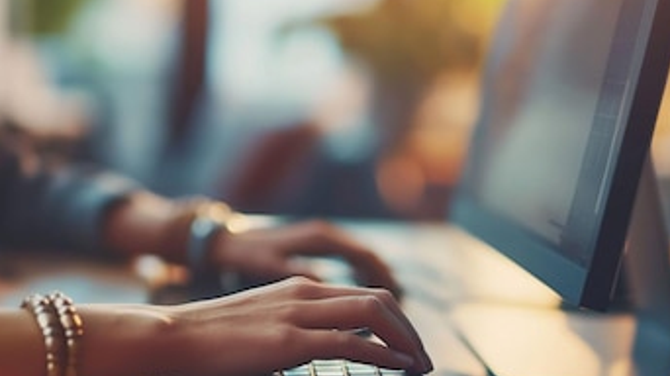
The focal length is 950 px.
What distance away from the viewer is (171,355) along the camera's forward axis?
637 millimetres

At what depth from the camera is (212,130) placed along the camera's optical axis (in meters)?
2.68

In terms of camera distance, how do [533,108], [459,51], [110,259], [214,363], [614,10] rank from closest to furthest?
[214,363] < [614,10] < [533,108] < [110,259] < [459,51]

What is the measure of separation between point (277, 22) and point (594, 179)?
2908 millimetres

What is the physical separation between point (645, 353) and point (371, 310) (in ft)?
1.03

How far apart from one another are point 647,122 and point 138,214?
68 centimetres

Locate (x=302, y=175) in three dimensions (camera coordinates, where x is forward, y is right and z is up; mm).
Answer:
(2387, -82, 32)

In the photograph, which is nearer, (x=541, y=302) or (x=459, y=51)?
(x=541, y=302)

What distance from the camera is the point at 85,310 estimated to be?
2.07 feet

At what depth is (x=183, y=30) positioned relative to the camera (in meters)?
3.42

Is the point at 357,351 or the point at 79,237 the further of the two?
the point at 79,237

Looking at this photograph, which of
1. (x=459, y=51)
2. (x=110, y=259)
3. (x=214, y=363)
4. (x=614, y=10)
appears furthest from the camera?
(x=459, y=51)

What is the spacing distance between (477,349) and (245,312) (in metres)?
0.25

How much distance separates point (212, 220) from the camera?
111cm

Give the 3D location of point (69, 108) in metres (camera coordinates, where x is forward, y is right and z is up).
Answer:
(3.87, -1.11, 0.33)

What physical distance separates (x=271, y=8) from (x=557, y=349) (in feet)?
9.27

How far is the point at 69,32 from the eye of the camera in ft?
13.3

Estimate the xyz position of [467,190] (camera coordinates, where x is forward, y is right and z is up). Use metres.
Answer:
(1.11, 0.15, 0.00)

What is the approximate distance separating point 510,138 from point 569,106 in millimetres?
160

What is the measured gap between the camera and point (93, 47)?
430 centimetres

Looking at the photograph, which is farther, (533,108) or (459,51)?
(459,51)

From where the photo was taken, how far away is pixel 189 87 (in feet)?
11.5

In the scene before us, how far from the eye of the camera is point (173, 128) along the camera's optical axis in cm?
358
